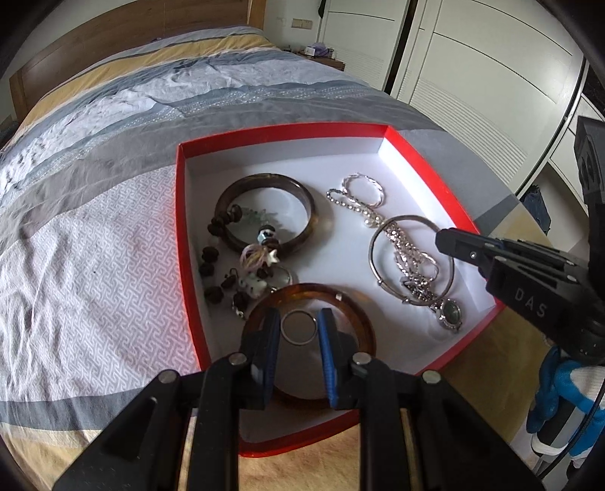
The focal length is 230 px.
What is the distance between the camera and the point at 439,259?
17.2 centimetres

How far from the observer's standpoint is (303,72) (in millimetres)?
476

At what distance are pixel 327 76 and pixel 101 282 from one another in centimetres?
62.9

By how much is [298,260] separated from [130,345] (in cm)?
12.3

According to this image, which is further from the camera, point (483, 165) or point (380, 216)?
point (483, 165)

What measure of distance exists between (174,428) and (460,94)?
1.281 meters

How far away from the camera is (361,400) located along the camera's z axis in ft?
0.203

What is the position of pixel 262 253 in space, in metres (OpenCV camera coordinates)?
(-0.022, -0.001, 0.135)

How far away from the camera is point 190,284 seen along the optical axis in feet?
0.338

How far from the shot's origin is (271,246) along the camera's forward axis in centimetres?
13.9

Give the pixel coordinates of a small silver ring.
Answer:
[298,326]

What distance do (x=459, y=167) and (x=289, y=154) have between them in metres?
0.270

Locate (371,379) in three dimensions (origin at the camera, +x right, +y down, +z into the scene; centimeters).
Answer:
(2.3, 4.0, 6.5)

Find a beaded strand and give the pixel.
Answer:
(210,254)

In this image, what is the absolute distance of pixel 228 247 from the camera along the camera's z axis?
147 millimetres

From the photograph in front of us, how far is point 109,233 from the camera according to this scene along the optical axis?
141mm

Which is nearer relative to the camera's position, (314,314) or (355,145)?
(314,314)

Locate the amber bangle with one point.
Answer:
[363,320]

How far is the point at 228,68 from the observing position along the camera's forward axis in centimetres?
48.0

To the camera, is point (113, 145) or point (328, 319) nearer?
point (328, 319)
